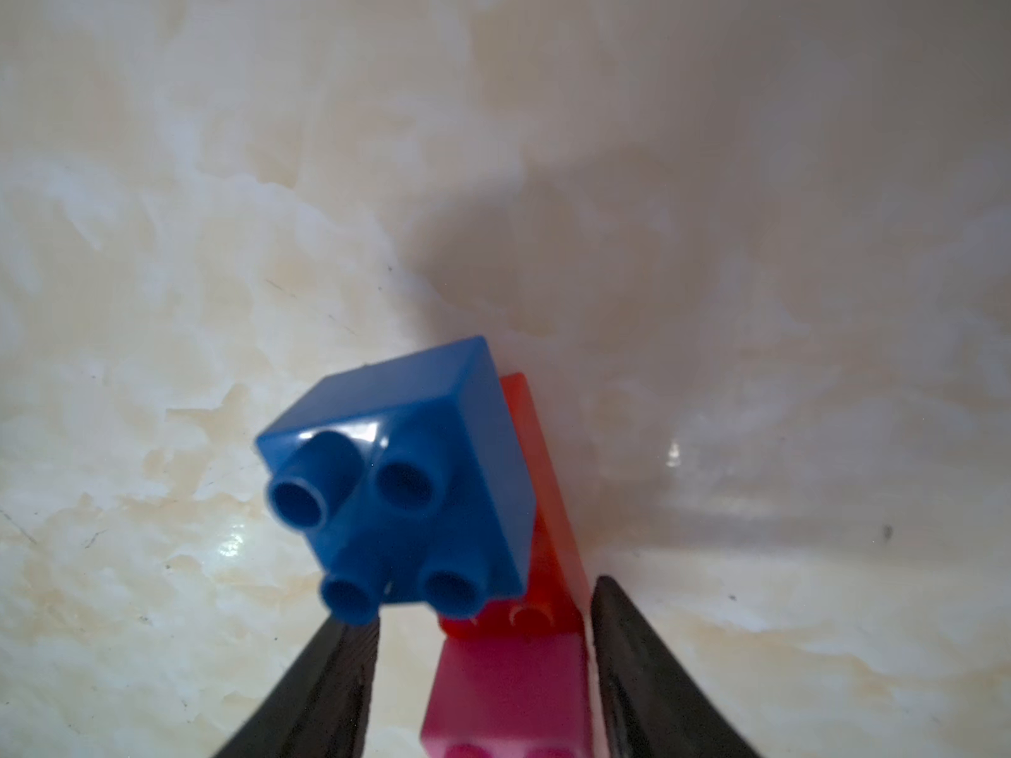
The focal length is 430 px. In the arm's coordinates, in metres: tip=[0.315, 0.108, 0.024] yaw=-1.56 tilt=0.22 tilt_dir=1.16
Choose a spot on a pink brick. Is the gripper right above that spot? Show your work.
Pink brick: pixel (508, 697)
Spot straight below the gripper: (486, 608)
Error right in the image ≈ 0.007 m
Error up in the image ≈ -0.008 m
Image right, in the arm's axes = (cos(yaw), sin(yaw)) = (cos(-1.56), sin(-1.56)) = (0.011, -1.000)
Image up, in the arm's axes = (-sin(yaw), cos(yaw)) = (1.000, 0.011)
Move = error right × image right + error up × image up = 0.007 × (0.011, -1.000) + (-0.008) × (1.000, 0.011) = (-0.008, -0.007) m
Goal = tip + move = (0.315, 0.108) + (-0.008, -0.007) = (0.307, 0.101) m
Length of the move = √((-0.008)² + (-0.007)²) = 0.011 m
Lined up (within 0.02 m)? 0.011 < 0.02, so yes
